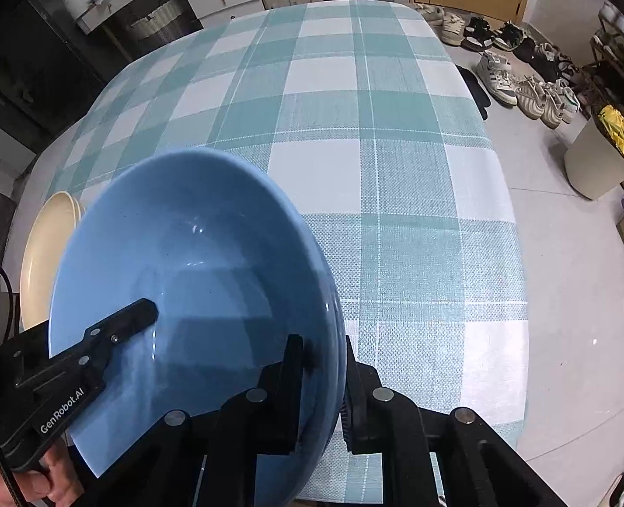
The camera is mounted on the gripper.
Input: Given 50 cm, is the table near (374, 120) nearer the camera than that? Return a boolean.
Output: true
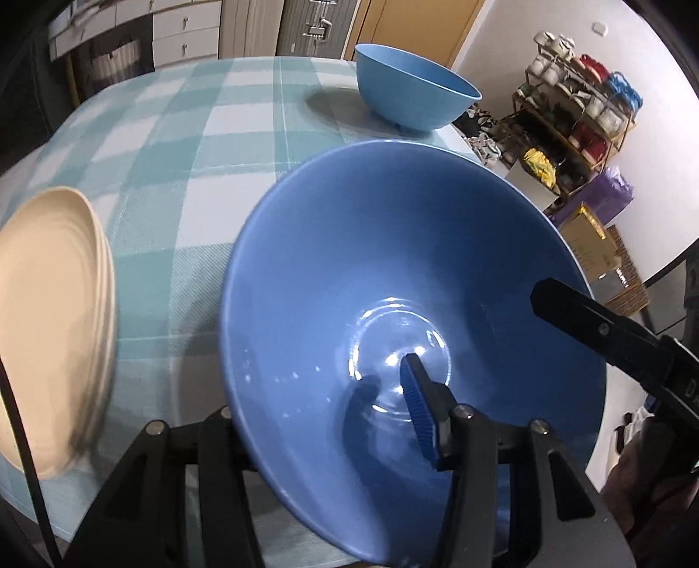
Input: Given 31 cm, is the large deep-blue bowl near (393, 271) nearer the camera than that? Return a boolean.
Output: true
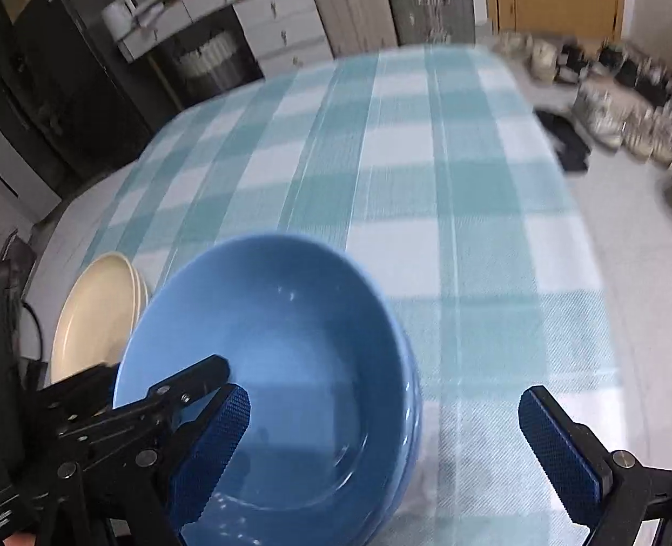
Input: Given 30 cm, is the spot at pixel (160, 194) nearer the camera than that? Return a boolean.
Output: false
